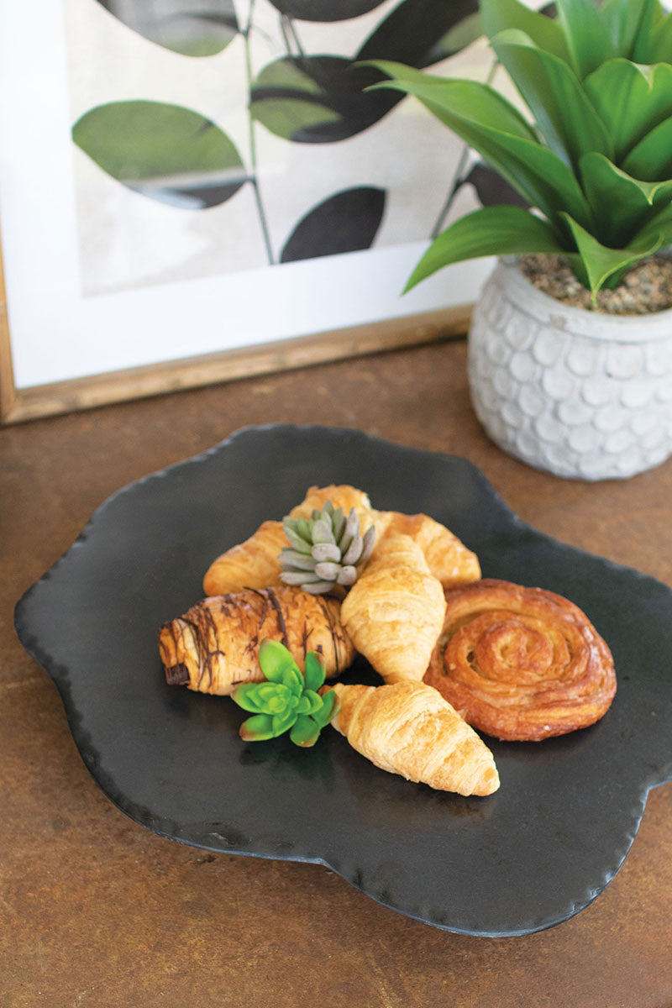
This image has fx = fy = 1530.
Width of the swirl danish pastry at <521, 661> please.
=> ~8.9 cm
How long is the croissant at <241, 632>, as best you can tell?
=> ~8.8 cm
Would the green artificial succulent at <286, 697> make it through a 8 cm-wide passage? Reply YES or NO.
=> YES
